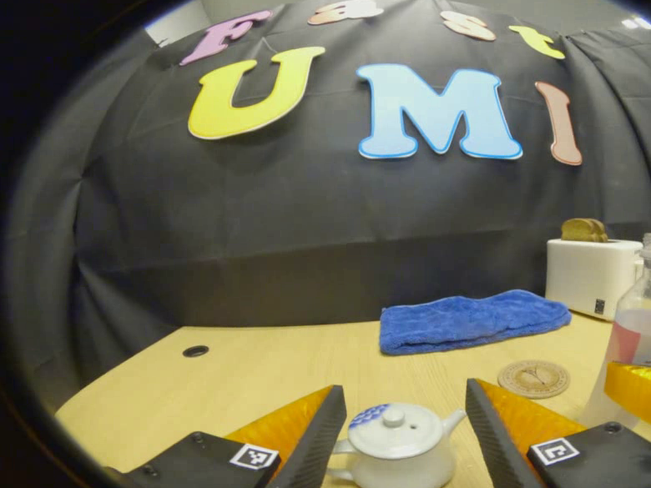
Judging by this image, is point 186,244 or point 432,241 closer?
point 432,241

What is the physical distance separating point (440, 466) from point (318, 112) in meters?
0.668

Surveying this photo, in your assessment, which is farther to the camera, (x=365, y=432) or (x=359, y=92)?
(x=359, y=92)

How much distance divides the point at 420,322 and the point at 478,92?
2.103 ft

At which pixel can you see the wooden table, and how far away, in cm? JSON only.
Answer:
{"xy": [259, 372], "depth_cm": 36.1}

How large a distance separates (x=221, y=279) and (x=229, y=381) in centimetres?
28.7

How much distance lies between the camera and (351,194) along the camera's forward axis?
0.533 meters

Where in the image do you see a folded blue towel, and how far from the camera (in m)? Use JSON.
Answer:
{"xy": [472, 321], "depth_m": 0.384}

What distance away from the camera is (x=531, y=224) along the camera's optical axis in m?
0.487

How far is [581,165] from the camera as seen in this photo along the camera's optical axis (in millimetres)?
465

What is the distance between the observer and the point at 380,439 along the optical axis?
4.68 inches

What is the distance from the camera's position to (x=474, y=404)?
92 mm

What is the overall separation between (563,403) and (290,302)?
0.528m

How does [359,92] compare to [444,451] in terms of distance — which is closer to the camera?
[444,451]

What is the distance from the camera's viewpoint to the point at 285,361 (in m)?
0.395

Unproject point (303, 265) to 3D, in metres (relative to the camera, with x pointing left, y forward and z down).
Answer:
(0.047, 0.550, 0.049)

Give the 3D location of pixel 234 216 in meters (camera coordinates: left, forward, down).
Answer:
(0.199, 0.558, -0.070)

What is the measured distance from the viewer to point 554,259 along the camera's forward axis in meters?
0.426

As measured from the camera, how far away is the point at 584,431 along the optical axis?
0.033 metres
